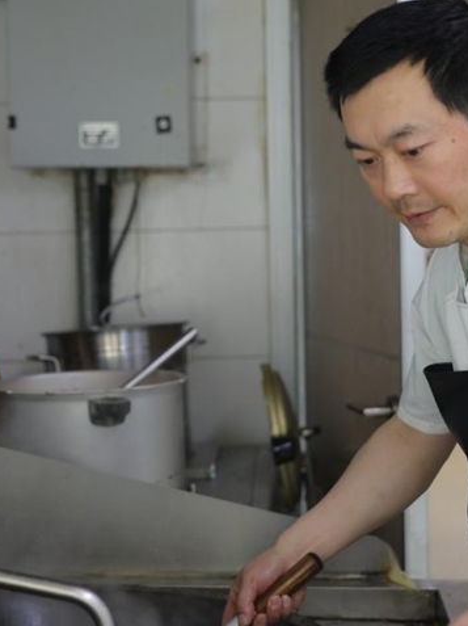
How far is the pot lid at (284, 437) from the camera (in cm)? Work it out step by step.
Opposite edges: (274, 367), (291, 512)
Physical span ≈ 32.4 cm
Span in pixels = √((291 − 274)² + (512 − 367)²) = 146 px
Focal length ≈ 970 px
Depth = focal length × physical span ÷ span in pixels = 970 × 32.4 ÷ 146 = 215.3 cm
